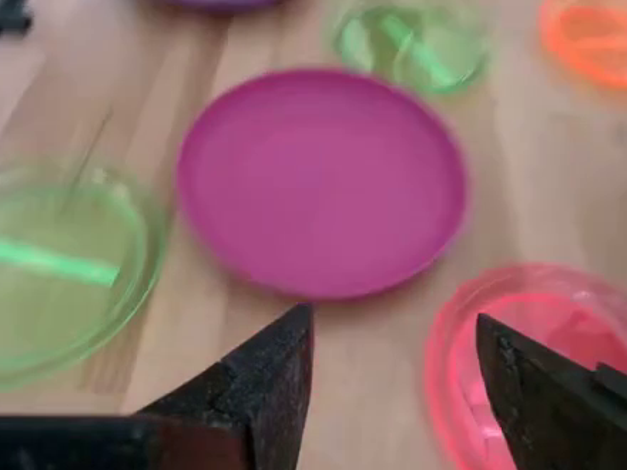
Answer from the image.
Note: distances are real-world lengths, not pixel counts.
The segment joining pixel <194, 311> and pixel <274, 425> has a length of 21.5cm.
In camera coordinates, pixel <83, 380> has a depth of 25.6cm.
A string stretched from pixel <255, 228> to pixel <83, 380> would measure 12.9cm.
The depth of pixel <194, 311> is 27.8cm.
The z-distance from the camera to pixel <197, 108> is 36.5cm.
